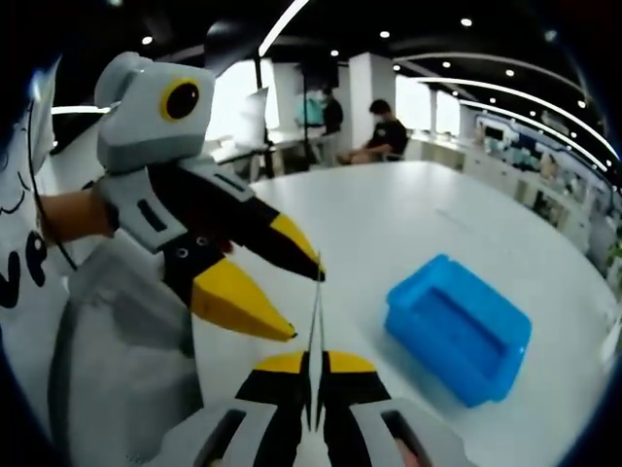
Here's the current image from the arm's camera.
Q: Can you see whether the blue container located at [458, 327] or point [209, 284] is farther from the camera?
A: Looking at the blue container located at [458, 327] and point [209, 284], the one further back is the blue container located at [458, 327].
Q: Can you see whether point [240, 364] or point [362, 269] is farther from the camera?
A: Looking at point [240, 364] and point [362, 269], the one further back is point [362, 269].
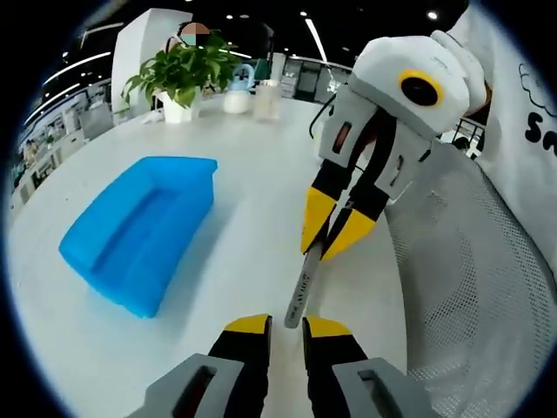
Q: Can you see whether point [412, 195] or point [143, 306] is farther from the camera?
A: Looking at point [412, 195] and point [143, 306], the one further back is point [412, 195].
Q: Can you see whether point [160, 348] or point [236, 262] is farther from the camera?
A: Looking at point [160, 348] and point [236, 262], the one further back is point [236, 262].
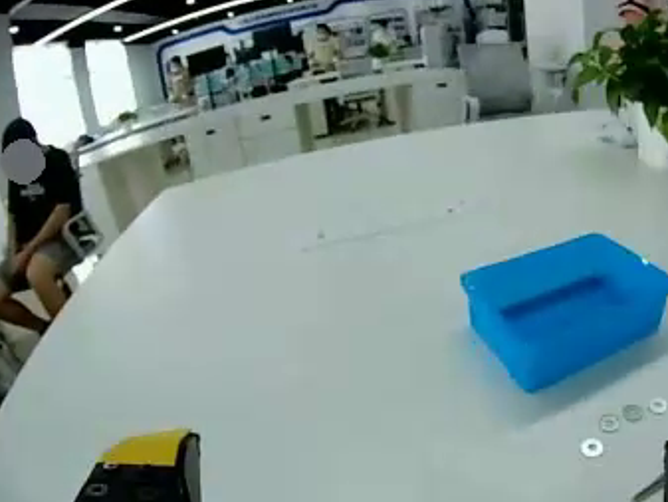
Q: Can you see whether the tweezers located at [649, 493] or point [478, 322] is farther from the camera?
A: Looking at the tweezers located at [649, 493] and point [478, 322], the one further back is point [478, 322].
Q: Can you see whether point [226, 411] or point [357, 16] is farther from the camera?
A: Looking at point [226, 411] and point [357, 16], the one further back is point [357, 16].
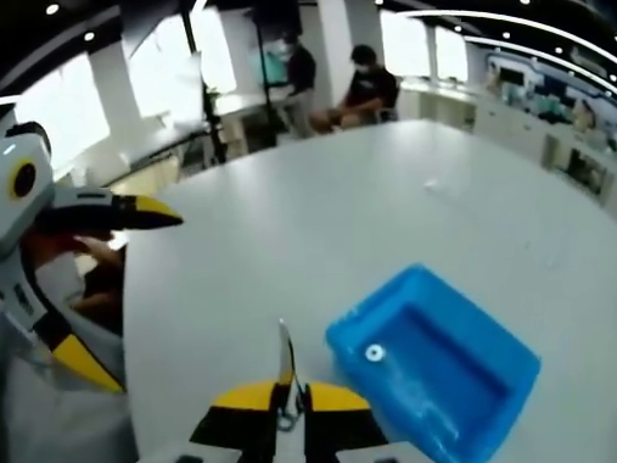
Q: Can you see whether point [461, 213] or the container located at [432, 364] is farther from the camera?
A: Looking at point [461, 213] and the container located at [432, 364], the one further back is point [461, 213].
Q: Can you see whether point [482, 106] or point [442, 227] is farther from the camera?
A: Looking at point [482, 106] and point [442, 227], the one further back is point [482, 106].
